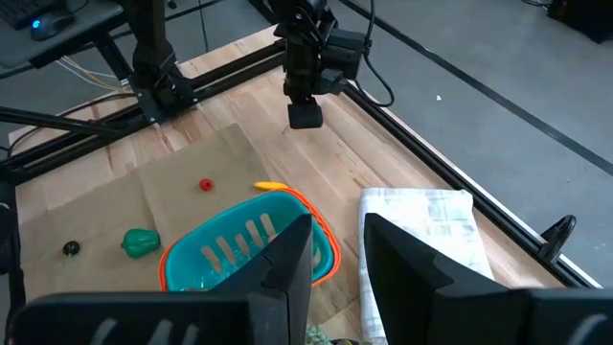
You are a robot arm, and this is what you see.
Seen from the camera, the teal tupperware basket located at x=209, y=254 lies at a depth of 50 cm.
The in-plane displacement between the gripper axis and the teal tupperware basket located at x=209, y=254 amounts to 18 cm left and 24 cm down.
